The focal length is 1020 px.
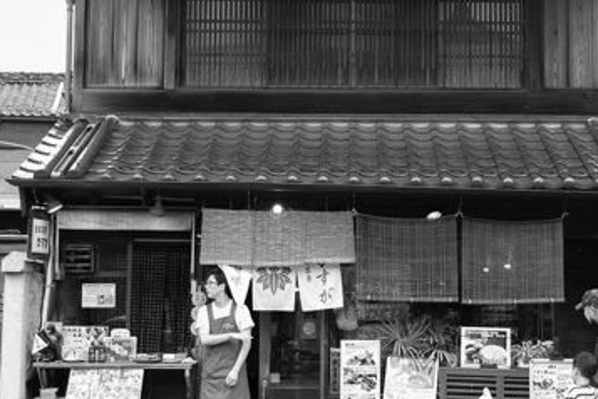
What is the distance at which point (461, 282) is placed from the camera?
1102cm

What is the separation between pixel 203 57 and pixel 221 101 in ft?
2.23

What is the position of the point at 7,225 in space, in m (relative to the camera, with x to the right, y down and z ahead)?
(-7.02, 0.62, 25.14)

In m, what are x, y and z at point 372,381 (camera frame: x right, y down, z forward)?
(0.79, 1.93, 10.82)

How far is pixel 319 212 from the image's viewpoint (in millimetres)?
11231

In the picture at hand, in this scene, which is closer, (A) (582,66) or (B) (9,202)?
(A) (582,66)

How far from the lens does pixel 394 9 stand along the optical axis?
42.3 feet

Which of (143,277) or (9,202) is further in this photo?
(9,202)

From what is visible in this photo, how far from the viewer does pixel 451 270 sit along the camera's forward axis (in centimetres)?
1102

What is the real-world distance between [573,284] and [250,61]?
489 centimetres

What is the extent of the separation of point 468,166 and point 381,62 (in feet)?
7.79

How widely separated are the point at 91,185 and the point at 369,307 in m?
3.33

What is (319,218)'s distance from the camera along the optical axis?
11.1 metres

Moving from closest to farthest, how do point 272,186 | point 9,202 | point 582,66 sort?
1. point 272,186
2. point 582,66
3. point 9,202

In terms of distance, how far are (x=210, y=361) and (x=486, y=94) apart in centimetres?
478

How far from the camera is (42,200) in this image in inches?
443

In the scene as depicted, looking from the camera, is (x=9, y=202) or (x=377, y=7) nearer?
(x=377, y=7)

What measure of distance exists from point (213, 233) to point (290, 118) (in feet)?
7.19

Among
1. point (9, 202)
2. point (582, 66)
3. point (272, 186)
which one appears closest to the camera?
point (272, 186)

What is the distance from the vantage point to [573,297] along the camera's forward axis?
12.1 m

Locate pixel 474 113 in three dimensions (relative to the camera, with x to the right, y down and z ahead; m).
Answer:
(2.18, -1.07, 12.50)

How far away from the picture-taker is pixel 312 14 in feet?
42.5

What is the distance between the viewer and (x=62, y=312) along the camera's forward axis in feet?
39.0
